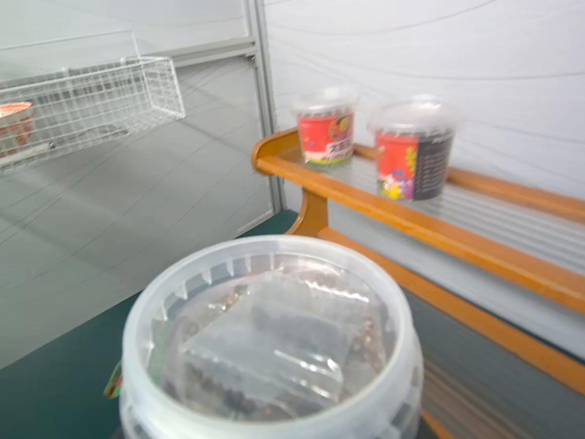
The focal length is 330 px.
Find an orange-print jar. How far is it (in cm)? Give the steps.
Location: (322, 110)
Edge pixels: (299, 134), (353, 121)
Apparent span = sqrt((353 - 299)^2 + (134 - 121)^2) = 56 px
Real span: about 5.4 cm
Distance = focal length * real span / apparent span = 330 * 5.4 / 56 = 31.8 cm
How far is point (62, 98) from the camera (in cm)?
51.1
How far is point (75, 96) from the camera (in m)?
0.526
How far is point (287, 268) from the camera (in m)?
0.102
